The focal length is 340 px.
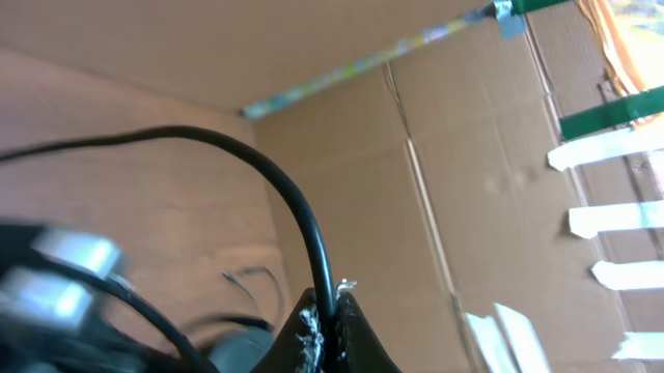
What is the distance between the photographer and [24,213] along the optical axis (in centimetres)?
47.0

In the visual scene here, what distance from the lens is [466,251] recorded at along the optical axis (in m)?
0.74

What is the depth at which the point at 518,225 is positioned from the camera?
0.70 meters

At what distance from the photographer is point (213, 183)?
813 mm

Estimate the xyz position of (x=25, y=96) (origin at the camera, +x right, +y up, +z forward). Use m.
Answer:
(-0.471, 0.139, 0.511)

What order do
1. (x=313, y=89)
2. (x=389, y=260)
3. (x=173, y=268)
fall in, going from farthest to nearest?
(x=313, y=89)
(x=389, y=260)
(x=173, y=268)

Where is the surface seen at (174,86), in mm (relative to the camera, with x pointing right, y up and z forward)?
(-350, 222, 739)

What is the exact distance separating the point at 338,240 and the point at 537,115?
0.54 meters

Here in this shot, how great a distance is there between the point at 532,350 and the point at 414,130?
1.746ft

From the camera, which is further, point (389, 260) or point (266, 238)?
point (266, 238)

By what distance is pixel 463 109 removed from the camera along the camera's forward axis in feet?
2.48

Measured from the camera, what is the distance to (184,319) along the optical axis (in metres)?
0.65

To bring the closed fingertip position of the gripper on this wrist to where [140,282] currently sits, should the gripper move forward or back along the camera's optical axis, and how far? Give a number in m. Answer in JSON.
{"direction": "forward", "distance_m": 0.495}

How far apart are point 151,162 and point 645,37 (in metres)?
0.95

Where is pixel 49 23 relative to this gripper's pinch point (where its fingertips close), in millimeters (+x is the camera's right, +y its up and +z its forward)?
(-413, 273, 392)

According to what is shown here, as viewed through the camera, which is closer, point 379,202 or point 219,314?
point 219,314

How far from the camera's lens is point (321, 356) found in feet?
0.24

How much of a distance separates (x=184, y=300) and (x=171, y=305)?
2.9 centimetres

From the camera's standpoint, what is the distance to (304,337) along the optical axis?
6.6 cm

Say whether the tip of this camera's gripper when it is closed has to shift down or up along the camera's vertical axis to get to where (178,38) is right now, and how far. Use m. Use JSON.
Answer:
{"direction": "up", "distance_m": 0.297}

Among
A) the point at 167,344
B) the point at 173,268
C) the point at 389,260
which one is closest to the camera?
the point at 167,344

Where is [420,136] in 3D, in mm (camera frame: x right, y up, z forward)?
(207, 121, 800)

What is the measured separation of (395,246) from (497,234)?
0.750 ft

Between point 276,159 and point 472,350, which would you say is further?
point 276,159

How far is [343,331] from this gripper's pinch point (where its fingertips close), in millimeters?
28

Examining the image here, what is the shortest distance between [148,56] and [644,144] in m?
0.92

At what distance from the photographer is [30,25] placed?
482mm
